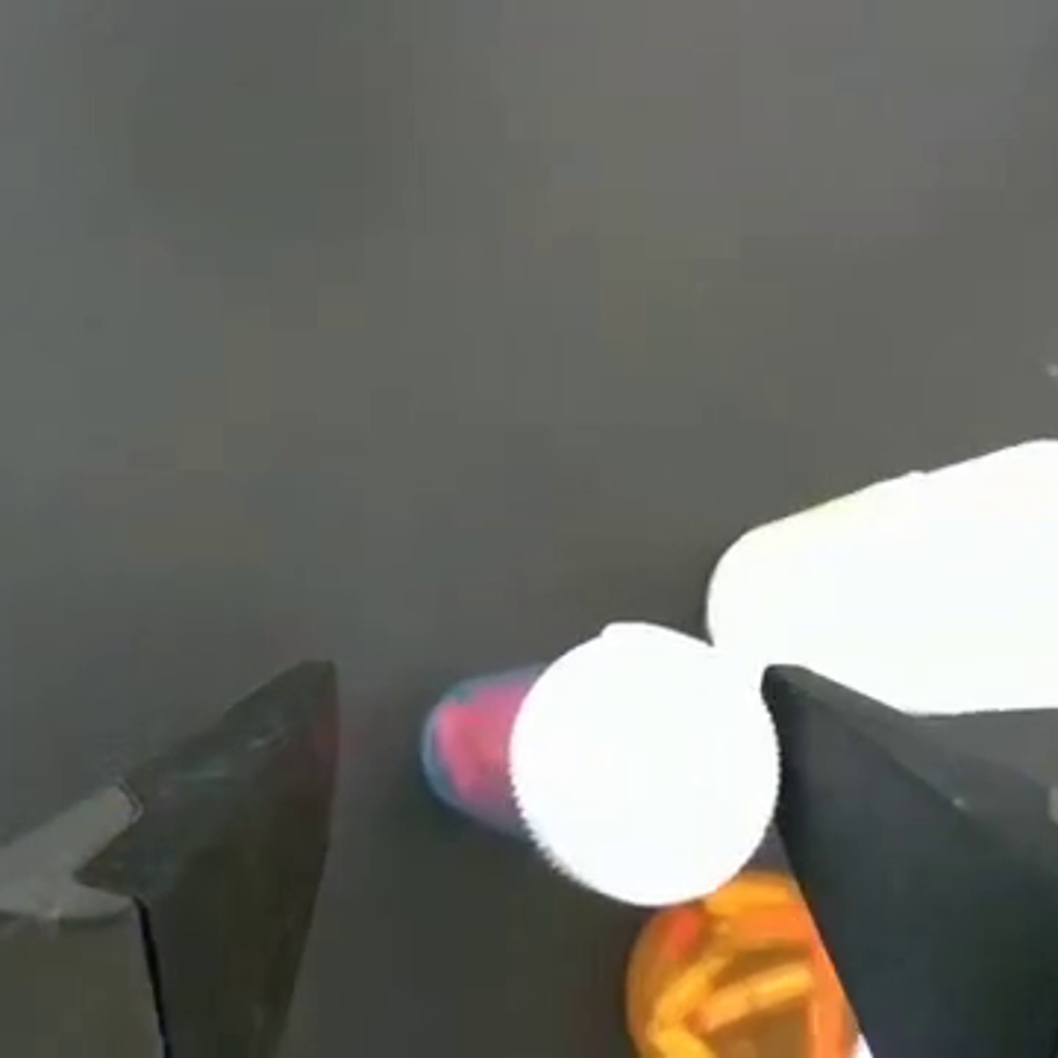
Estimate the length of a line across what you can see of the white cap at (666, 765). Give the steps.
True span ≈ 2.7 cm
Edges: (509, 765), (777, 765)
Apparent span = 777 − 509 = 268 px
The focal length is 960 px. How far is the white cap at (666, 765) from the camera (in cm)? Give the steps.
Distance = focal length × true span / apparent span = 960 × 2.7 / 268 = 9.7 cm
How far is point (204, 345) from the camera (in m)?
0.152
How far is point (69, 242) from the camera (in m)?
0.149
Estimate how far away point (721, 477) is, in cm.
17.1
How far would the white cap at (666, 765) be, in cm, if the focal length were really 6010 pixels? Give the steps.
Distance = focal length × true span / apparent span = 6010 × 2.7 / 268 = 60.5 cm
